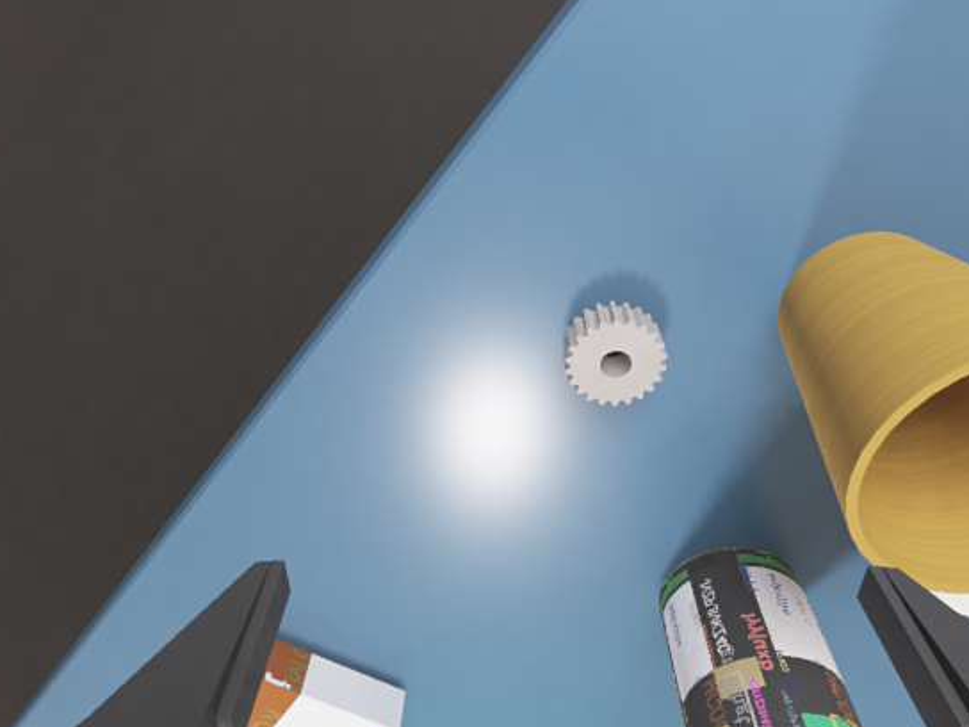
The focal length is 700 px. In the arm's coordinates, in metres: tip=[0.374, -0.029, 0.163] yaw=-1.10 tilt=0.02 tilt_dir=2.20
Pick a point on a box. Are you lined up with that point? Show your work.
Box: at (319, 708)
Spot straight below the gripper: (543, 237)
Gap right in the image ≈ -0.106 m
Gap up in the image ≈ -0.248 m
Image right, in the arm's axes = (cos(yaw), sin(yaw)) = (cos(-1.10), sin(-1.10)) = (0.454, -0.891)
Image up, in the arm's axes = (-sin(yaw), cos(yaw)) = (0.891, 0.454)
Move = gap right * image right + gap up * image up = -0.106 * (0.454, -0.891) + (-0.248) * (0.891, 0.454) = (-0.269, -0.018) m
Target = tip + move = (0.374, -0.029) + (-0.269, -0.018) = (0.105, -0.047) m
Length of the move = sqrt((-0.269)^2 + (-0.018)^2) = 0.270 m
Lined up (within 0.02 m)? 0.270 >= 0.02, so no
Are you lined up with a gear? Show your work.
Gear: at (617, 369)
Spot straight below the gripper: (543, 237)
Gap right in the image ≈ 0.029 m
Gap up in the image ≈ -0.051 m
Image right, in the arm's axes = (cos(yaw), sin(yaw)) = (cos(-1.10), sin(-1.10)) = (0.454, -0.891)
Image up, in the arm's axes = (-sin(yaw), cos(yaw)) = (0.891, 0.454)
Move = gap right * image right + gap up * image up = 0.029 * (0.454, -0.891) + (-0.051) * (0.891, 0.454) = (-0.032, -0.049) m
Target = tip + move = (0.374, -0.029) + (-0.032, -0.049) = (0.342, -0.078) m
Length of the move = sqrt((-0.032)^2 + (-0.049)^2) = 0.059 m
Lined up (within 0.02 m)? 0.059 >= 0.02, so no
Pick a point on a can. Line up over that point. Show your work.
Can: at (754, 660)
Spot straight below the gripper: (543, 237)
Gap right in the image ≈ 0.085 m
Gap up in the image ≈ -0.151 m
Image right, in the arm's axes = (cos(yaw), sin(yaw)) = (cos(-1.10), sin(-1.10)) = (0.454, -0.891)
Image up, in the arm's axes = (-sin(yaw), cos(yaw)) = (0.891, 0.454)
Move = gap right * image right + gap up * image up = 0.085 * (0.454, -0.891) + (-0.151) * (0.891, 0.454) = (-0.096, -0.144) m
Target = tip + move = (0.374, -0.029) + (-0.096, -0.144) = (0.278, -0.173) m
Length of the move = sqrt((-0.096)^2 + (-0.144)^2) = 0.173 m
Already lined up (within 0.02 m)? 0.173 >= 0.02, so no
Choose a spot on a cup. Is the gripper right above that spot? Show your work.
Cup: at (959, 449)
Spot straight below the gripper: (543, 237)
Gap right in the image ≈ 0.137 m
Gap up in the image ≈ -0.054 m
Image right, in the arm's axes = (cos(yaw), sin(yaw)) = (cos(-1.10), sin(-1.10)) = (0.454, -0.891)
Image up, in the arm's axes = (-sin(yaw), cos(yaw)) = (0.891, 0.454)
Move = gap right * image right + gap up * image up = 0.137 * (0.454, -0.891) + (-0.054) * (0.891, 0.454) = (0.014, -0.147) m
Target = tip + move = (0.374, -0.029) + (0.014, -0.147) = (0.388, -0.176) m
Length of the move = sqrt(0.014^2 + (-0.147)^2) = 0.148 m
Lined up (within 0.02 m)? 0.148 >= 0.02, so no
